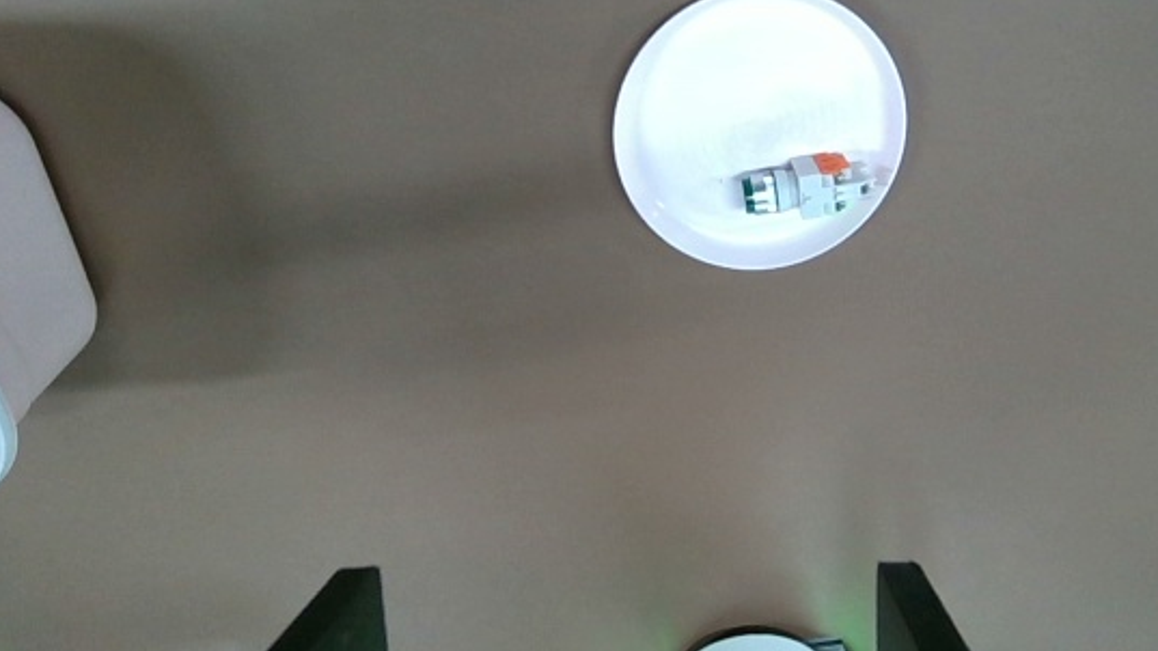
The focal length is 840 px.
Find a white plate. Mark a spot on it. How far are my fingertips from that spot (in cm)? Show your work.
Where the fingertips would meet: at (631, 578), depth ~ 16.4 cm
White plate: at (764, 76), depth ~ 52.3 cm
Forward = object depth - fingertip depth = 52.3 - 16.4 = 35.9 cm
Right of the fingertips ~ 6.0 cm
Down from the fingertips ~ -18.4 cm
Total distance = sqrt(forward**2 + right**2 + down**2) = sqrt(35.9**2 + 6.0**2 + (-18.4)**2) = 40.8 cm
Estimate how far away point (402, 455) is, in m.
0.642
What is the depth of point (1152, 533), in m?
0.716
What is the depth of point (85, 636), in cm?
71.1
